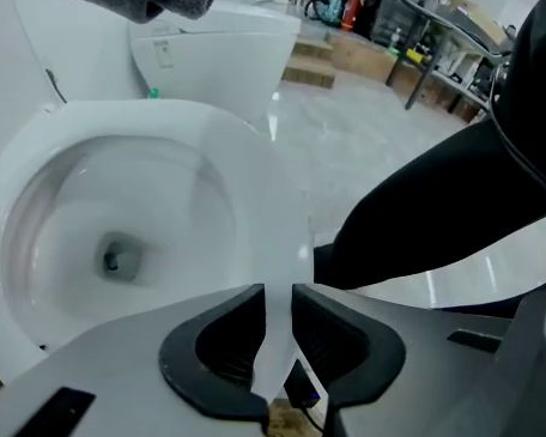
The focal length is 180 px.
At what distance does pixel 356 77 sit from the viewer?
1.277 m

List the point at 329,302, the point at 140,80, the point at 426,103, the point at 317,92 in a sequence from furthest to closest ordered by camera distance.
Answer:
1. the point at 426,103
2. the point at 317,92
3. the point at 140,80
4. the point at 329,302

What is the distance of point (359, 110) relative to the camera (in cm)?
100.3

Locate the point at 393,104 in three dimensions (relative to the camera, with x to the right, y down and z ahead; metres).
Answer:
(1.006, -0.917, 1.153)

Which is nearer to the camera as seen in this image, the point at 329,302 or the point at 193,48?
the point at 329,302

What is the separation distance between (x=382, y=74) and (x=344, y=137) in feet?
4.116

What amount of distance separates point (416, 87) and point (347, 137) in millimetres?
1001

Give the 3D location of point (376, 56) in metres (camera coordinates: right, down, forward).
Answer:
(0.970, -1.463, 1.139)

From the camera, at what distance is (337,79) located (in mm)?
1175

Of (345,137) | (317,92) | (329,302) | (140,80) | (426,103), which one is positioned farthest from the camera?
(426,103)

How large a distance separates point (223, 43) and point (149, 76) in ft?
1.094

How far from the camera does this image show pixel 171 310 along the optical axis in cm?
7.5

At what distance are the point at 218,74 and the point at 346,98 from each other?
0.948 meters

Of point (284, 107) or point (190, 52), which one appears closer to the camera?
point (190, 52)

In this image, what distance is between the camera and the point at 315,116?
35.20 inches

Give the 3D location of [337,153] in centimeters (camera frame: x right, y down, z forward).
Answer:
(30.5, -30.2, 79.1)

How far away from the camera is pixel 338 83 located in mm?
1142

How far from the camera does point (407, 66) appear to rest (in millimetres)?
1120

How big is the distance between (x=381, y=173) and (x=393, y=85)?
1.390 metres

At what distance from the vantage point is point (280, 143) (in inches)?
30.42

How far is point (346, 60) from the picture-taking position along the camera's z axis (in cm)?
121.7

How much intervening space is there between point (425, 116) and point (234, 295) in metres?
2.023
